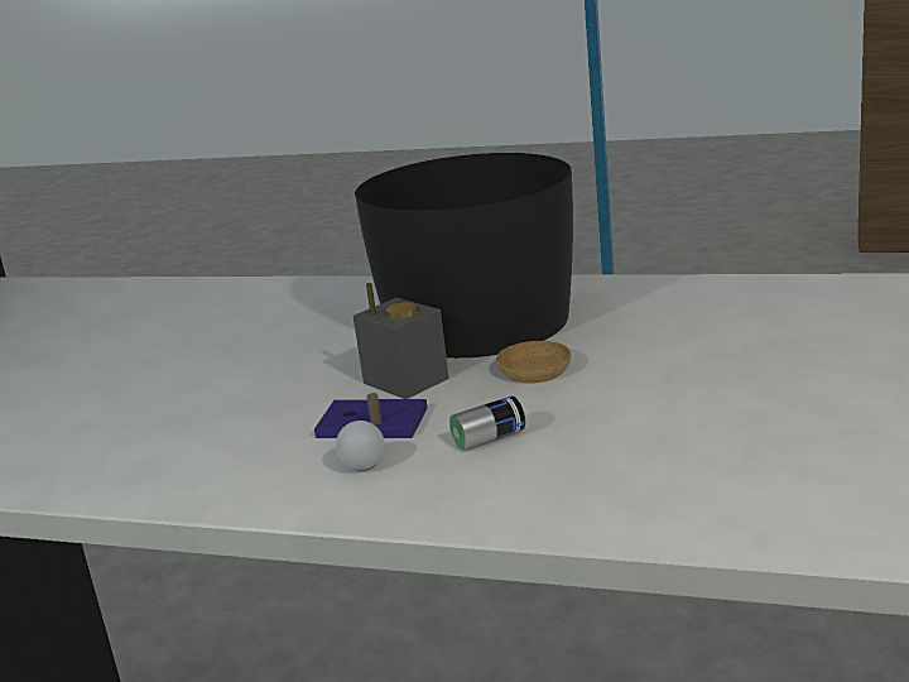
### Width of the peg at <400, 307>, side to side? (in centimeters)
2.9 centimetres

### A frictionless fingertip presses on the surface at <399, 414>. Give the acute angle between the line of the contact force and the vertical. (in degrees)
0°

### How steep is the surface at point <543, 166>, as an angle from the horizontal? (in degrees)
89°

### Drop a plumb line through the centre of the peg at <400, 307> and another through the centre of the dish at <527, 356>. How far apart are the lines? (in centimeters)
12.8 centimetres

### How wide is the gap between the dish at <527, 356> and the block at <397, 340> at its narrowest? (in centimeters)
5.0 centimetres

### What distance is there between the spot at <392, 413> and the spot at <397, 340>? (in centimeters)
7.5 centimetres

